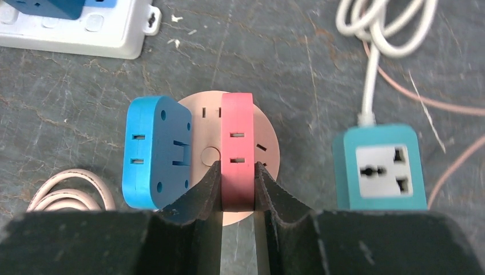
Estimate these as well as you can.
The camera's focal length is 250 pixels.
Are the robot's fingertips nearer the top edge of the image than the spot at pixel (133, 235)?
Yes.
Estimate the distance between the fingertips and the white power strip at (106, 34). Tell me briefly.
Roughly 6.4 inches.
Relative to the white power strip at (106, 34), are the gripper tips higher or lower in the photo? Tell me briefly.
In the photo, the gripper tips appear lower than the white power strip at (106, 34).
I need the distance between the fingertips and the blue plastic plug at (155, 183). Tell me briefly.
1.9 inches in a straight line.
